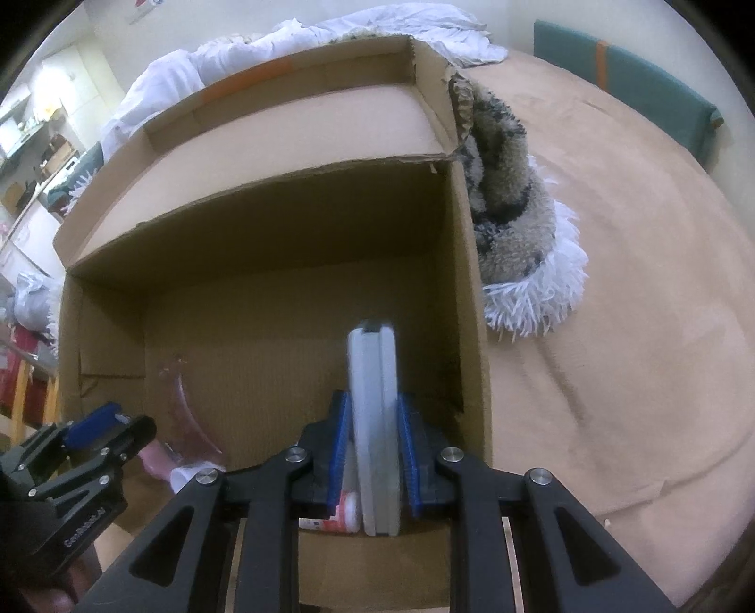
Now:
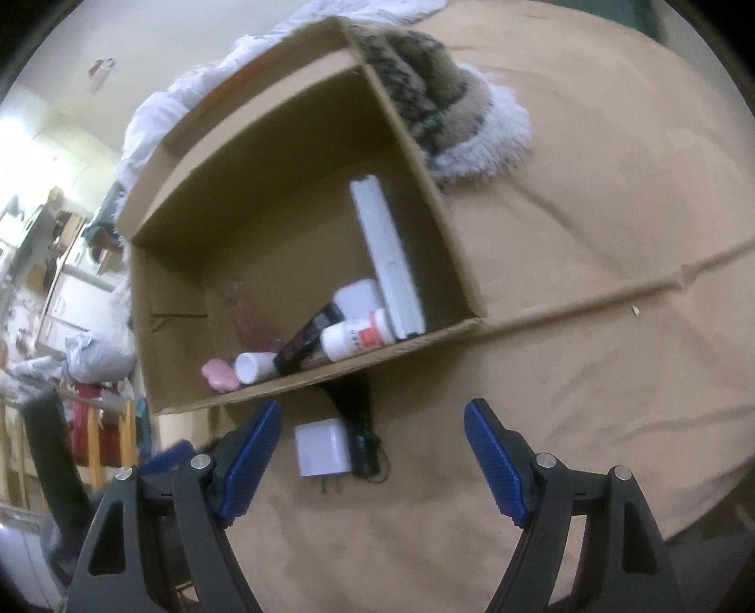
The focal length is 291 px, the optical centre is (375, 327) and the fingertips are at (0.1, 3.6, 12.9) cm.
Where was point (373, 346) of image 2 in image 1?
[333, 530]
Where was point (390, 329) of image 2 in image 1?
[359, 518]
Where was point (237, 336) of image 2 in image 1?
[172, 423]
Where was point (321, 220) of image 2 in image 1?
[301, 330]
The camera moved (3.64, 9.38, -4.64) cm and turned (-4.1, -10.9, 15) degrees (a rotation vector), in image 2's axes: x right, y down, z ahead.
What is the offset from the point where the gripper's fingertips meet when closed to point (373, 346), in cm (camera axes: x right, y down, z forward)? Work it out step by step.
Same point in image 1: (333, 530)
Lens distortion: too large to triangulate
Estimated depth ~ 19.0 cm
Right of the camera = (x - centre x) * depth / focal length = (373 - 375) * 19.0 / 291 = -0.1 cm
Down from the camera = (y - centre y) * depth / focal length = (346 - 327) * 19.0 / 291 = 1.2 cm
From the fingertips = (right, down, depth) - fingertips = (-0.1, 1.2, 19.0) - (0.1, 3.6, 12.9) = (-0.2, -2.4, 6.1) cm
Is that point where the fingertips would close? no
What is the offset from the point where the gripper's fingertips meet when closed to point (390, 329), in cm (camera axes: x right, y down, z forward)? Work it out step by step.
Same point in image 1: (359, 518)
Lens distortion: too large to triangulate
Estimated depth ~ 18.7 cm
Right of the camera = (x - centre x) * depth / focal length = (390 - 375) * 18.7 / 291 = 1.0 cm
Down from the camera = (y - centre y) * depth / focal length = (329 - 327) * 18.7 / 291 = 0.1 cm
From the fingertips = (right, down, depth) - fingertips = (1.0, 0.1, 18.7) - (0.1, 3.6, 12.9) = (0.9, -3.5, 5.8) cm
Is that point where the fingertips would close? no
